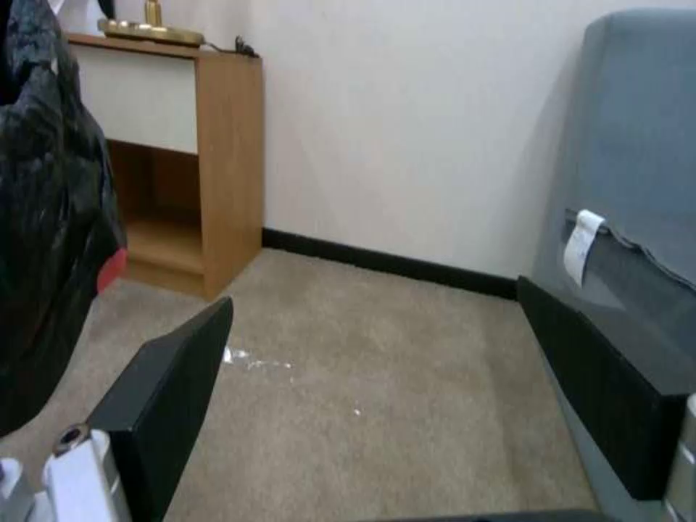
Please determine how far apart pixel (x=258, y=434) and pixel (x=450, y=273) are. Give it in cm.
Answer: about 68.9 centimeters
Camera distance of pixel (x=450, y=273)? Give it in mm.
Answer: about 1073 millimeters
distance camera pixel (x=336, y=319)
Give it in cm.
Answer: about 88.2 centimeters
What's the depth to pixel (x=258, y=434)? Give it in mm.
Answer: about 589 millimeters
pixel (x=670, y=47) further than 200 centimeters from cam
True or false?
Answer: false
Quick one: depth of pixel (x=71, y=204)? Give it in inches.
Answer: about 10.1 inches
